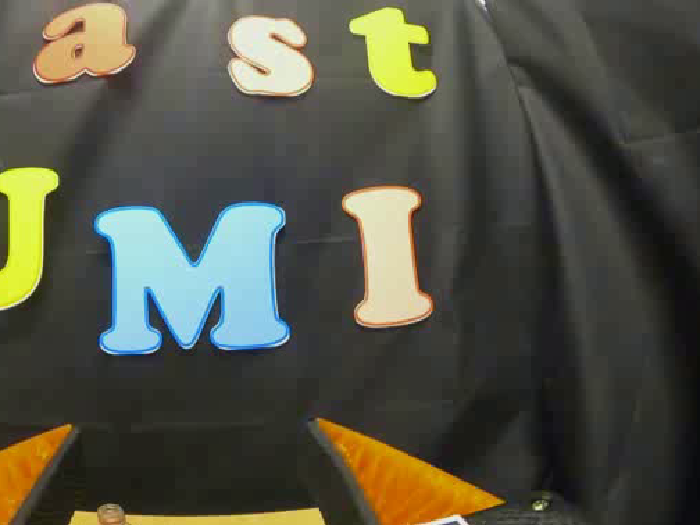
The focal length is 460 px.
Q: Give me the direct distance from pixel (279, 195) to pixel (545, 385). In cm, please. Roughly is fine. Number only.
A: 75
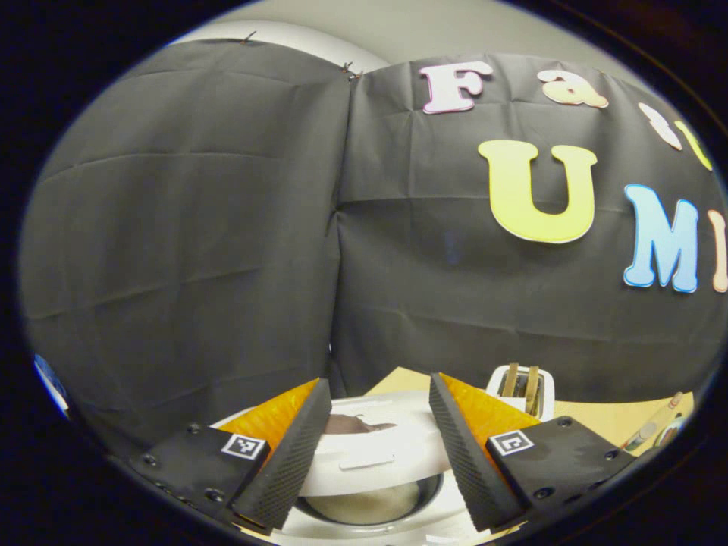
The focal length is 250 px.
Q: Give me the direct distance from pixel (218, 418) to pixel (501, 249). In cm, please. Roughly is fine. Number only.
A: 92
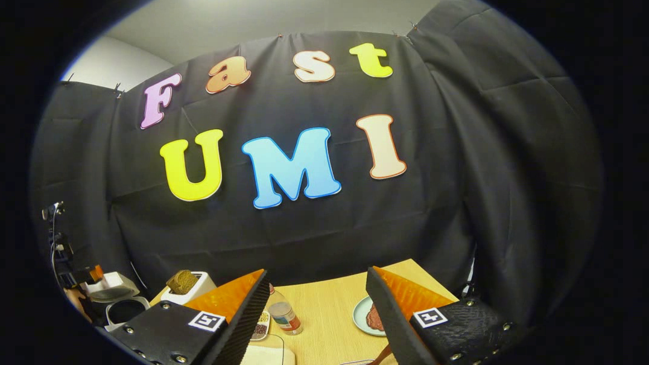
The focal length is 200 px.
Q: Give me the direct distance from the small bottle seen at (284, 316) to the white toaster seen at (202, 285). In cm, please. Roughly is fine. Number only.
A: 30
